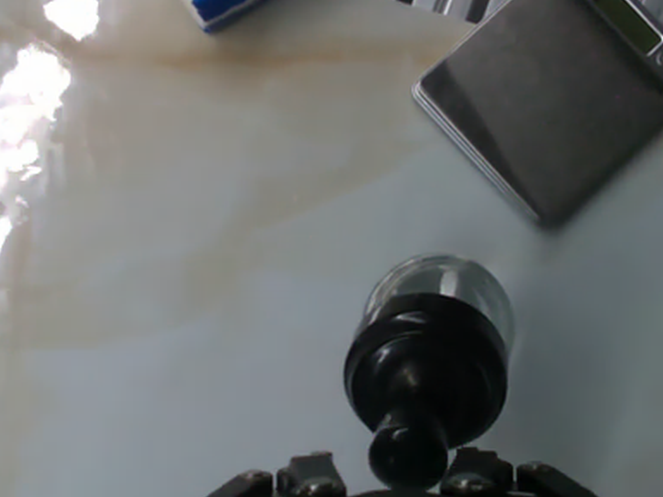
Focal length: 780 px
how far is it point x=219, y=401 to point x=579, y=303
a. 10.8 cm
b. 19.6 cm
b
is point x=176, y=432 further away than 83 cm from cam
a. Yes
b. No
b
depth from camera for point x=219, y=401
a. 73.7 cm
b. 22.9 cm
c. 41.1 cm
c
How far are point x=161, y=253 and point x=176, y=432 from each other?
a. 5.2 cm
b. 9.3 cm
c. 29.6 cm
d. 16.6 cm
b
From the camera's point of view, is point x=155, y=0 more than 70 cm away?
a. Yes
b. No
b
Looking at this photo, what's the depth of point x=486, y=112?
a. 40.3 cm
b. 22.1 cm
c. 133.4 cm
d. 73.3 cm
a
Between point x=496, y=126 and point x=486, y=112, how far is it?
0.9 cm
Depth estimate for point x=579, y=303, please.
a. 40.5 cm
b. 22.8 cm
c. 12.9 cm
d. 7.3 cm
a
